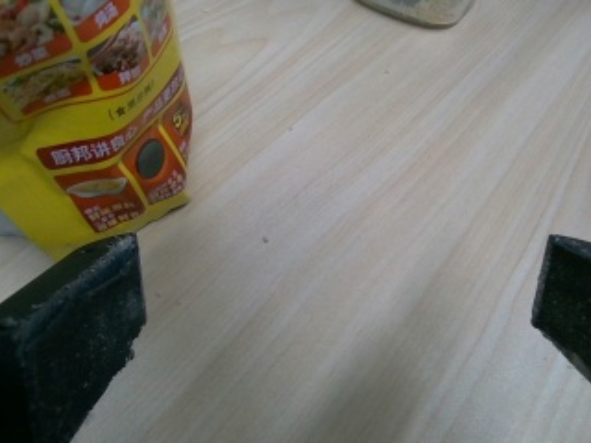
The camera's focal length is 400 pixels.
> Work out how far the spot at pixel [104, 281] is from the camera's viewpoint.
I'd say 6.9 centimetres.
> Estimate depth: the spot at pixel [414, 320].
Depth: 13.0 centimetres.
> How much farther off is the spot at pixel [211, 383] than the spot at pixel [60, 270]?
My estimate is 5.0 centimetres.
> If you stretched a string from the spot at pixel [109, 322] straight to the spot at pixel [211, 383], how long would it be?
Estimated: 5.5 centimetres.
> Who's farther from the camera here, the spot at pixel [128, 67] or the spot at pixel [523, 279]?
My answer is the spot at pixel [523, 279].
